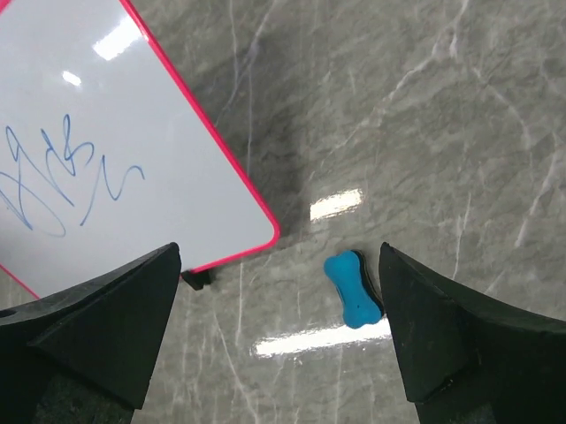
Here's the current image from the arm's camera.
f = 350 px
What's the along-axis gap between the gripper tips and the blue eraser at 347,269 in mm?
=> 88
How far in front of the tool tip does the board at 118,170 sit along the tool axis, ignoring sideways offset in mm?
=> 170
State whether the blue eraser at 347,269 appears left or right of the gripper.
=> right
My fingers vs the board at 118,170: how far apart, left to right in mm? Count right as positive.
=> -168
